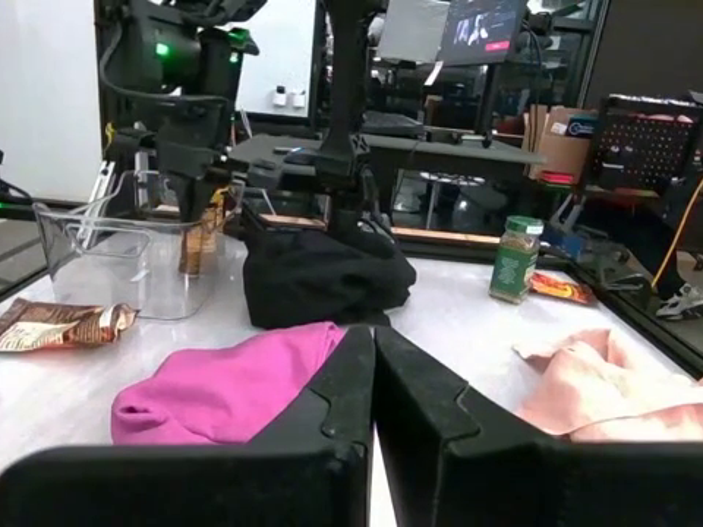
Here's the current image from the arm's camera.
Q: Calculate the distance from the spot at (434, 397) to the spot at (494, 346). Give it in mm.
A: 469 millimetres.
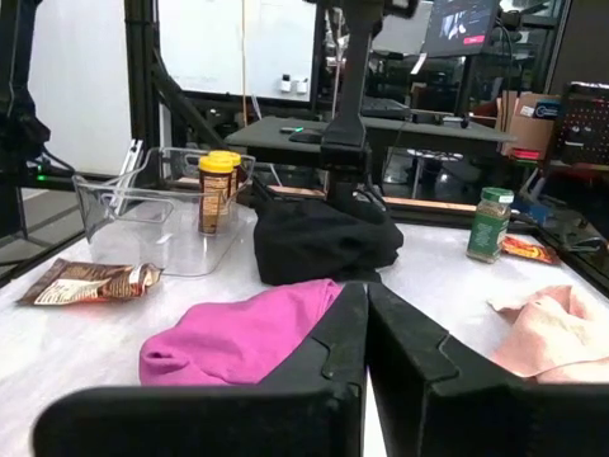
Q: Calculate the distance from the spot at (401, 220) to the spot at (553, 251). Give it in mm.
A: 259 millimetres.
